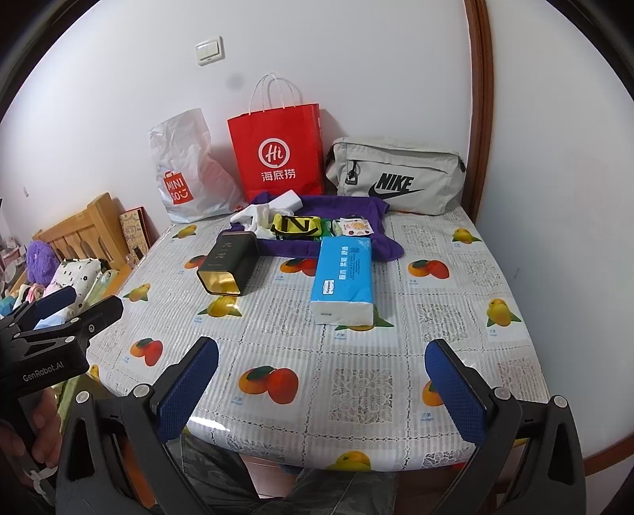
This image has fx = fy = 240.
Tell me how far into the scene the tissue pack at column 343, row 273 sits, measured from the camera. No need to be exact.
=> approx. 14 inches
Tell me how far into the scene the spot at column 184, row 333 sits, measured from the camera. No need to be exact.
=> approx. 14 inches
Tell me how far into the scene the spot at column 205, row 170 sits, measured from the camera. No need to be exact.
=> approx. 22 inches
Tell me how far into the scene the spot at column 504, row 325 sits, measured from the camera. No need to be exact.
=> approx. 12 inches
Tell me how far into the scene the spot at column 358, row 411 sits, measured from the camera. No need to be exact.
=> approx. 10 inches
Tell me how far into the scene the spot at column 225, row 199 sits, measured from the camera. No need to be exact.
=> approx. 25 inches
